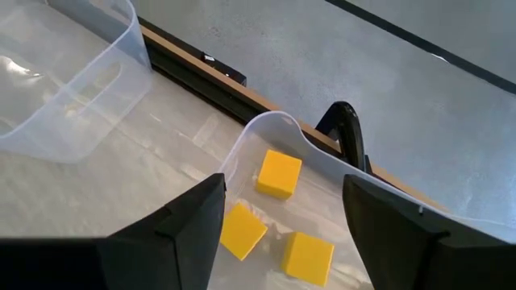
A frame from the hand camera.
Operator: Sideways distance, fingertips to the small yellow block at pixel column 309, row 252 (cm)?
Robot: Something like 2.6 cm right.
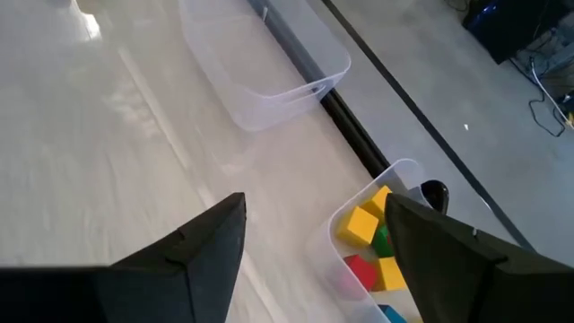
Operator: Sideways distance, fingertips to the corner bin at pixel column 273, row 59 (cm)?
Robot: Something like 3.0 cm left.
